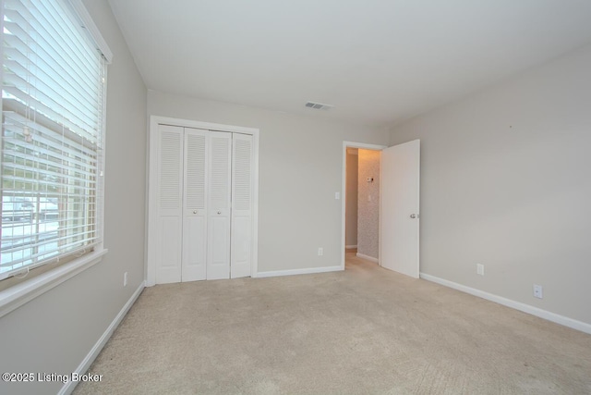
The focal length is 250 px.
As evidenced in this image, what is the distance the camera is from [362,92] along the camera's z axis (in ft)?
10.2

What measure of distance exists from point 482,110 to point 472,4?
1.64 meters

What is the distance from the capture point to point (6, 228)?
3.16ft

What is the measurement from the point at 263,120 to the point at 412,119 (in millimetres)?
2358

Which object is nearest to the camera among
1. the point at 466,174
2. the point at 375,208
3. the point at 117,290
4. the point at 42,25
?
the point at 42,25

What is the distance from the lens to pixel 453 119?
3354 millimetres

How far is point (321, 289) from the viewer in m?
3.21

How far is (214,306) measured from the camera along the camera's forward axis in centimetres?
262

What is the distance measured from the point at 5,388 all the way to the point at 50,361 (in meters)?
0.32

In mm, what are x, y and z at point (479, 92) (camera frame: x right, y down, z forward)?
(2226, -1261, 3039)

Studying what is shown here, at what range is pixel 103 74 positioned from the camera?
179cm

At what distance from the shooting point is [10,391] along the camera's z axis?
0.96 m

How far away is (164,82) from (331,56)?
78.6 inches

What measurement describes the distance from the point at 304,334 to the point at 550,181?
2.72 metres

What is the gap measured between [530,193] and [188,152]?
3962mm

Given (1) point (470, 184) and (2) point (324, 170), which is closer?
(1) point (470, 184)

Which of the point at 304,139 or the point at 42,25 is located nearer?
the point at 42,25

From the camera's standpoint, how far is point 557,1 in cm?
172

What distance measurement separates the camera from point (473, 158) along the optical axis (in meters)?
3.12

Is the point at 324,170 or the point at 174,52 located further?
the point at 324,170

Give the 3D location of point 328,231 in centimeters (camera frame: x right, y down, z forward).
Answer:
(53, 55, 407)

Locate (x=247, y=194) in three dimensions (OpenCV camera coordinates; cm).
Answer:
(-70, -4, 366)

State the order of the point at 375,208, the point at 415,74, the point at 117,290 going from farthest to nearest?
1. the point at 375,208
2. the point at 415,74
3. the point at 117,290
